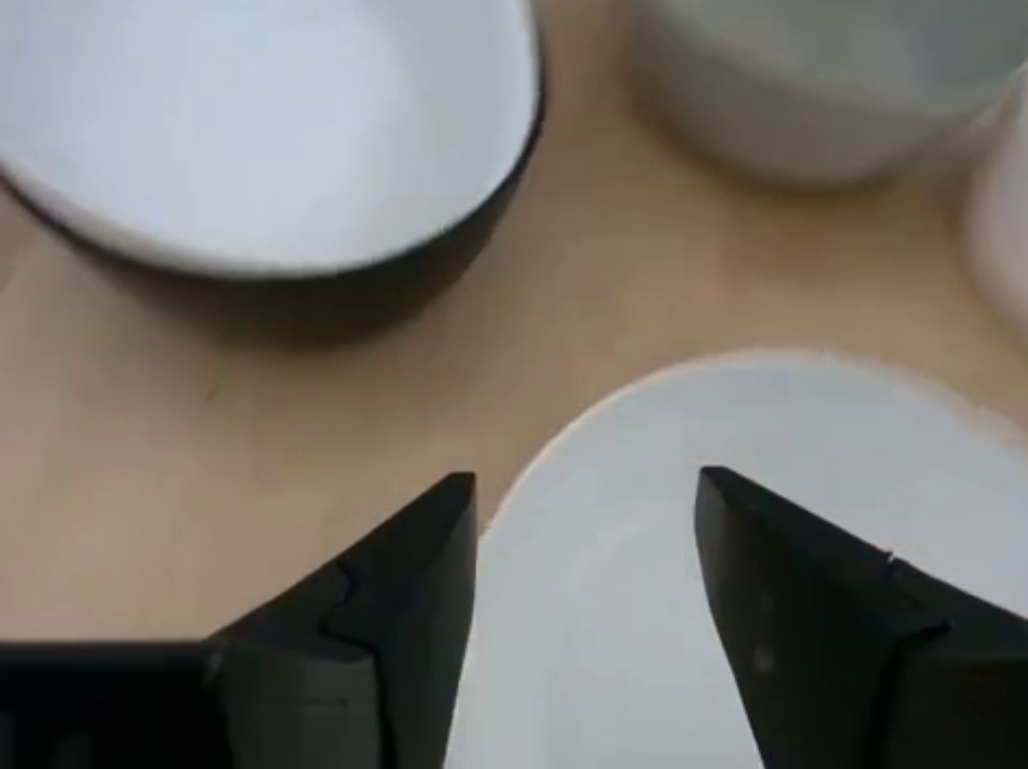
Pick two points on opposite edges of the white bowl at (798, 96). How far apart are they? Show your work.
Real span ~ 12.5 cm
Edge pixels: (644, 86), (1003, 86)
Span in pixels = 1003 - 644 = 359 px
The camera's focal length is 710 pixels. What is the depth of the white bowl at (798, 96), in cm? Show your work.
Depth = focal length * real span / span in pixels = 710 * 12.5 / 359 = 24.7 cm
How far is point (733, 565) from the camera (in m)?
0.086
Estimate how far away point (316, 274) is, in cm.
16.7
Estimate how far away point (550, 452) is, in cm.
16.2
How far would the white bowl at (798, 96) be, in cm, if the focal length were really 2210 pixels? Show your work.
Depth = focal length * real span / span in pixels = 2210 * 12.5 / 359 = 76.9 cm
